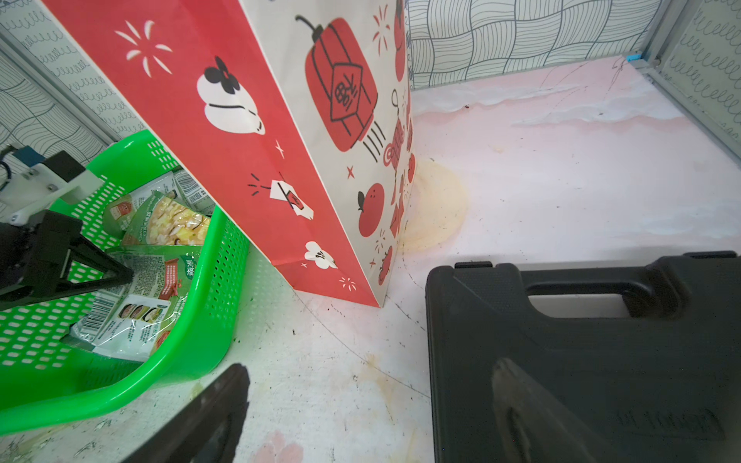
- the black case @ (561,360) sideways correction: 11.7 centimeters to the right
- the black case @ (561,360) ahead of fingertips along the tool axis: 4.5 centimeters
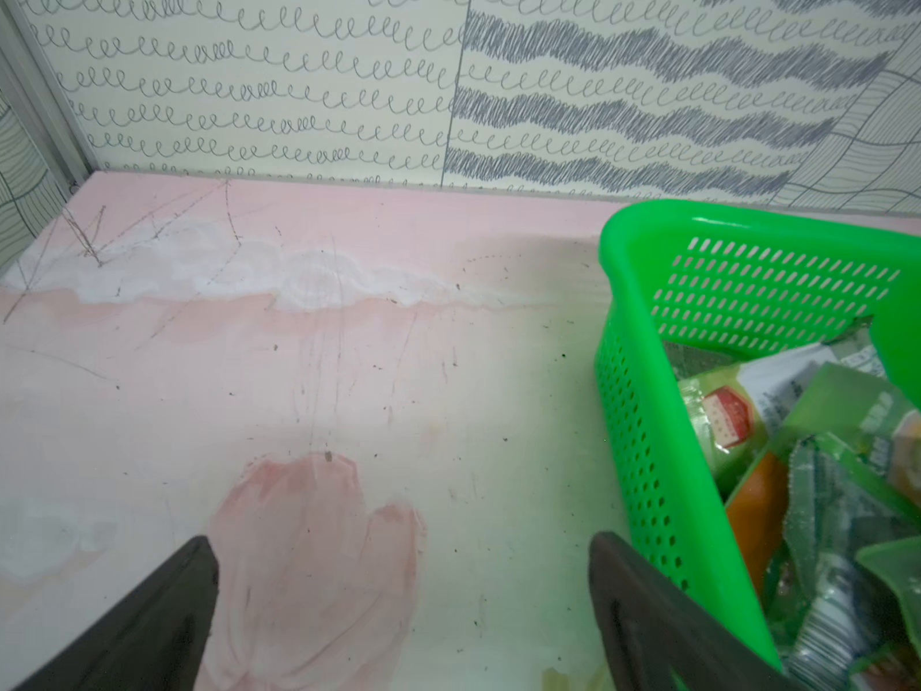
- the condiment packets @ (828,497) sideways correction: 16.4 centimeters to the right
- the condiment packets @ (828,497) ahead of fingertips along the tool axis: 4.5 centimeters
